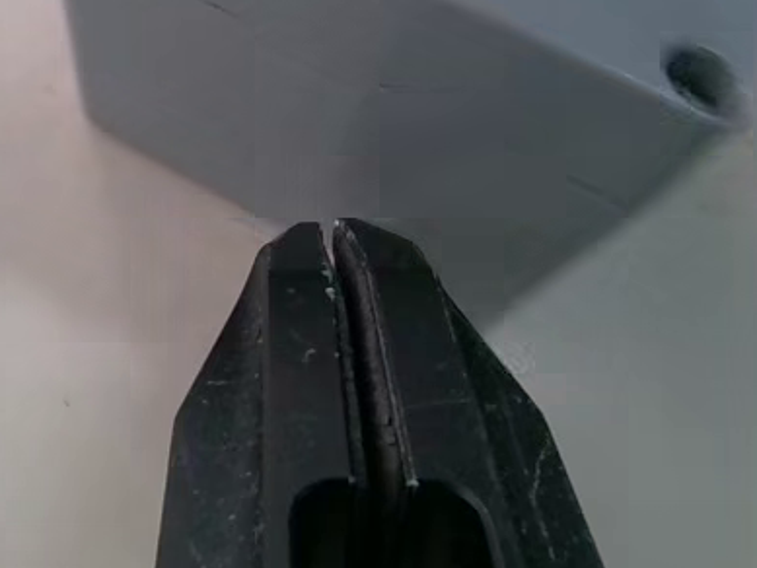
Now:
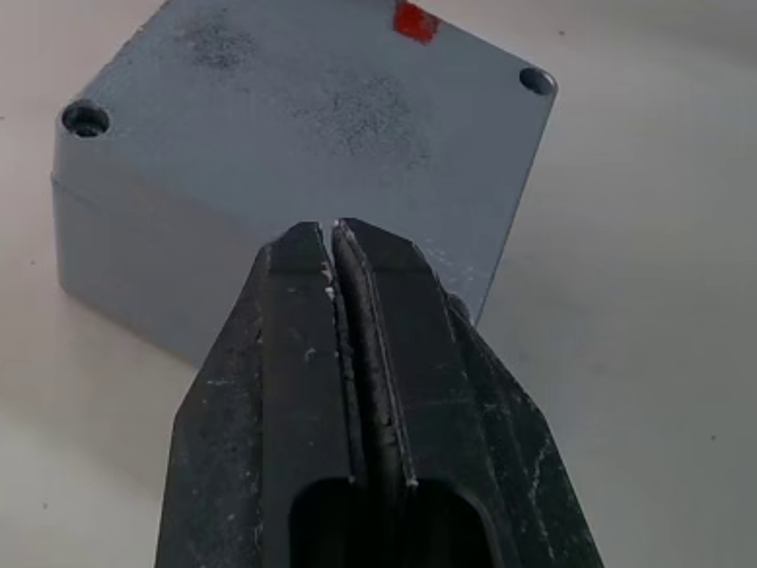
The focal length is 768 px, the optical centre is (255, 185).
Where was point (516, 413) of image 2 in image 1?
on the gripper
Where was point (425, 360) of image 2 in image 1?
on the gripper
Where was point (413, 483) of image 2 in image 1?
on the gripper
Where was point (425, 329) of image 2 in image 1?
on the gripper
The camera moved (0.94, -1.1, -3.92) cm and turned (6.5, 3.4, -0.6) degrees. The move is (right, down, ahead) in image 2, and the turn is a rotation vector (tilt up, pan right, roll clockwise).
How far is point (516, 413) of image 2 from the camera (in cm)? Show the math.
Same point in image 1: it moves with the camera, so can't triangulate
Estimated depth ≈ 6.3 cm
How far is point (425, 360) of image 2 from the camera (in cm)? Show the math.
Same point in image 1: it moves with the camera, so can't triangulate
Estimated depth ≈ 6.5 cm
